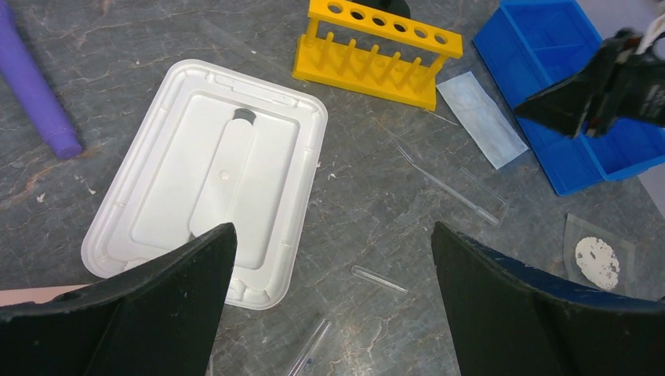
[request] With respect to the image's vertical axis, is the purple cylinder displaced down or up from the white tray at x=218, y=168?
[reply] up
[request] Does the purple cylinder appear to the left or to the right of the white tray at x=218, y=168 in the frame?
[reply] left
